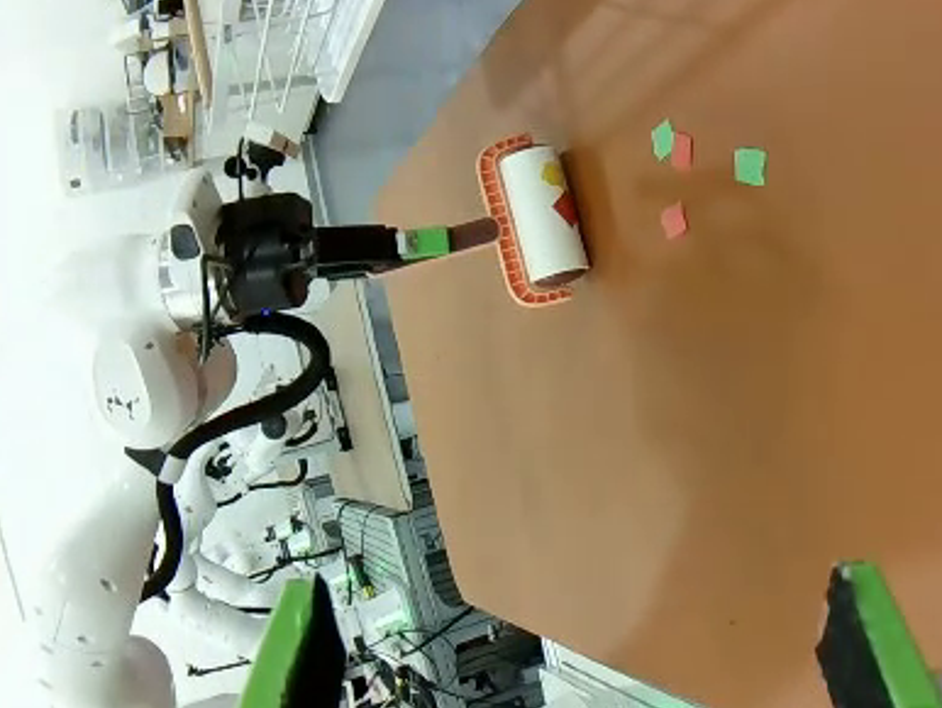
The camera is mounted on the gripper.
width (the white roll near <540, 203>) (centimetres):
4.9
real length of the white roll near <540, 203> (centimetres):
10.8
